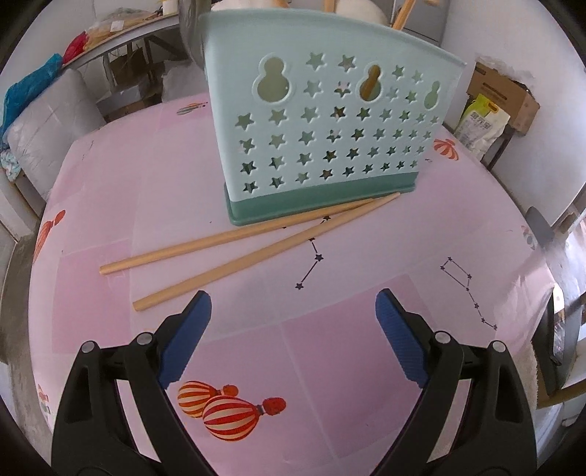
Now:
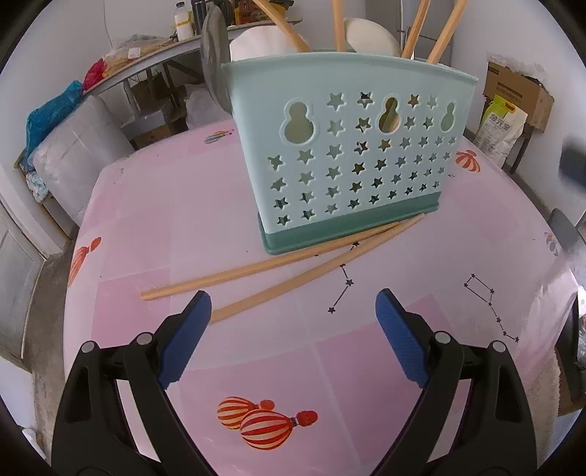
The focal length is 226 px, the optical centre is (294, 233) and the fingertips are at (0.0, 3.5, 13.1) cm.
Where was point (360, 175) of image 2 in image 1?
[336, 143]
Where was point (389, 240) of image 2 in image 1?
[362, 216]
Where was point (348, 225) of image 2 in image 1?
[320, 197]
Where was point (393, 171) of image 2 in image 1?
[370, 144]
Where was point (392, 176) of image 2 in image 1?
[369, 148]
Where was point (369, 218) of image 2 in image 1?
[342, 192]
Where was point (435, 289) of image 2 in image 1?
[411, 270]
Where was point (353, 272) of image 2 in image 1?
[323, 246]
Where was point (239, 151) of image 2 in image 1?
[209, 115]
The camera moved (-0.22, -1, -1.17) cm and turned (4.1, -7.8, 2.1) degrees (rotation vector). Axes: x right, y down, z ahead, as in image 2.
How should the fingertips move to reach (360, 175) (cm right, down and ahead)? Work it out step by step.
Same point in image 1: (336, 143)
Lens distortion: too large to triangulate
Depth ≈ 14.9 cm
Right of the camera ≈ 4.6 cm
Down from the camera ≈ -4.0 cm
From the fingertips = (right, down, depth) - fingertips = (4.6, -4.0, 14.9) - (0.0, 3.5, 13.1) = (4.6, -7.5, 1.8) cm
Between the fingers? no
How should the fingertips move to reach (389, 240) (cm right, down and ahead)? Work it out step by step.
Same point in image 1: (362, 216)
Lens distortion: too large to triangulate
Depth ≈ 18.5 cm
Right of the camera ≈ 8.3 cm
Down from the camera ≈ 0.6 cm
From the fingertips = (right, down, depth) - fingertips = (8.3, 0.6, 18.5) - (0.0, 3.5, 13.1) = (8.3, -2.9, 5.4) cm
Between the fingers? no
